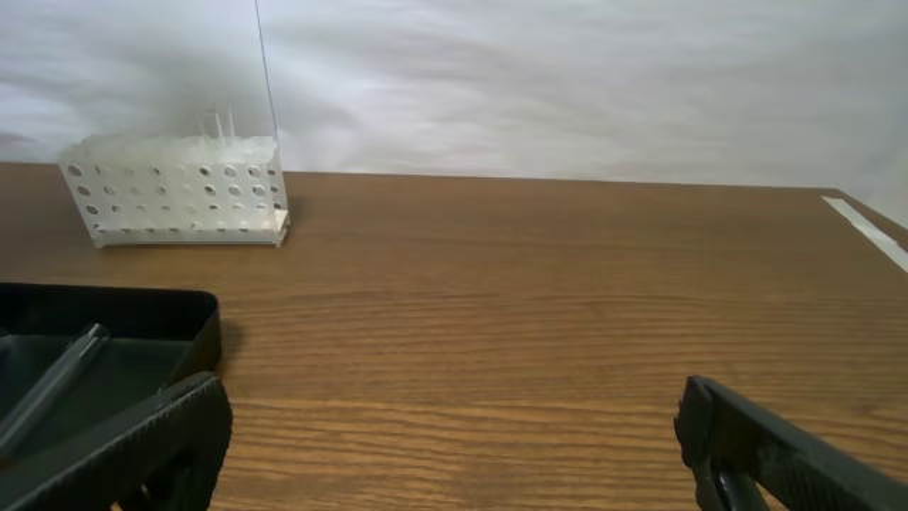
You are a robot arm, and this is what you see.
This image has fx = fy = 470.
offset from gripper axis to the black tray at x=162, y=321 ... Left by 8.4 in, down by 4.9 in
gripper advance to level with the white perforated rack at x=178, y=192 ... 13.1 in
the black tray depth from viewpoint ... 13.1 in
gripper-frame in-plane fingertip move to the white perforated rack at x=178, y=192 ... Left by 10.3 in, down by 3.0 in
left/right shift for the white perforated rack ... Left by 10.3 in
